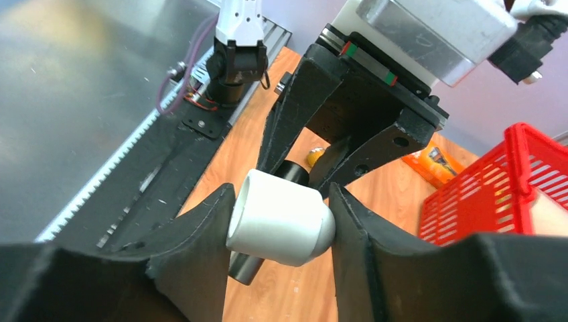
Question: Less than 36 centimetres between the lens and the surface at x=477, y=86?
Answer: no

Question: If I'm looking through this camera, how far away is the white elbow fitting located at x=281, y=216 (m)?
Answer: approximately 0.113 metres

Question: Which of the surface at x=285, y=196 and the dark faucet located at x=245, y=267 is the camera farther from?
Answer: the dark faucet located at x=245, y=267

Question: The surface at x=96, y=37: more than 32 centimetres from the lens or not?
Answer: yes

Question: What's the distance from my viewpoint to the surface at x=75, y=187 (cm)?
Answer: approximately 39.8 centimetres

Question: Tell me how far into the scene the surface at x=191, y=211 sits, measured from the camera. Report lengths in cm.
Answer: approximately 10.6 centimetres

